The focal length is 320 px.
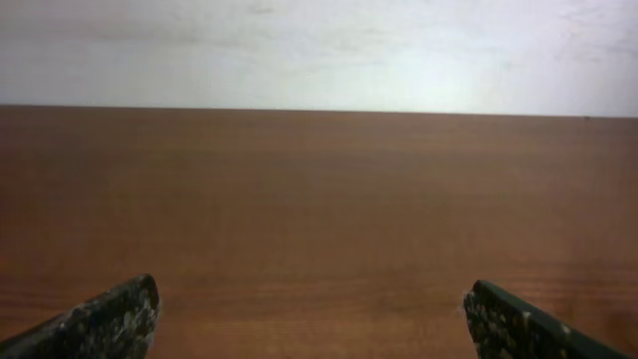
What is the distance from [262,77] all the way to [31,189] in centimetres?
36.8

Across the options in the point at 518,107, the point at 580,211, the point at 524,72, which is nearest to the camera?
the point at 580,211

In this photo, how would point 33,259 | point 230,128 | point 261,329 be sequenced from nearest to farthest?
1. point 261,329
2. point 33,259
3. point 230,128

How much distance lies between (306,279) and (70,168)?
0.36 metres

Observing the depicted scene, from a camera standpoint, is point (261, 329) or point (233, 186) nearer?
point (261, 329)

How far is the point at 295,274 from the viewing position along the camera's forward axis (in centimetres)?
31.1

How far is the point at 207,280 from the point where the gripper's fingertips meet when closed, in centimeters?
23.6

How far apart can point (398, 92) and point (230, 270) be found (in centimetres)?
45.7

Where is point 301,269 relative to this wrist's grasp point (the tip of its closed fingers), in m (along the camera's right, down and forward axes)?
(-0.017, 0.054, 0.221)

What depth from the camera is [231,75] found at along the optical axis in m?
0.57

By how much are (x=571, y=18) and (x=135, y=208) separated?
738 mm

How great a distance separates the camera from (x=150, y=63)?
21.75 inches

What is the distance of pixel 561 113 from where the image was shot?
0.66m

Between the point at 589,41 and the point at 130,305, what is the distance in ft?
2.55

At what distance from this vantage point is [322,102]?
614 mm

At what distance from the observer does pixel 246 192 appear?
0.41 meters

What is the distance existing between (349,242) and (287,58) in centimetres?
36.2

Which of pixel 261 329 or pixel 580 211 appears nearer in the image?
pixel 261 329

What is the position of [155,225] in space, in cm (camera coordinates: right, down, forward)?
(-18.0, 5.0, 35.2)

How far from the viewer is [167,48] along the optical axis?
0.54 metres

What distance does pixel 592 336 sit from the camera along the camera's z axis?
275 millimetres

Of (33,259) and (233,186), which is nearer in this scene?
(33,259)

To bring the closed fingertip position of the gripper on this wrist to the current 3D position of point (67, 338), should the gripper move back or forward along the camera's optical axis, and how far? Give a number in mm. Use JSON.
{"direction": "back", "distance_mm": 35}

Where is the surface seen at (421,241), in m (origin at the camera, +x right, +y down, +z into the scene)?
(0.111, 0.068, 0.355)

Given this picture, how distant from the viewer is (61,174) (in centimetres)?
41.8

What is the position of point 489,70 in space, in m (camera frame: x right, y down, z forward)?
(0.316, -0.204, 0.596)

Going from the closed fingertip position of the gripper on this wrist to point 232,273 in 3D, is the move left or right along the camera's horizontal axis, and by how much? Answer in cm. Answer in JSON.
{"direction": "left", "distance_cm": 8.2}
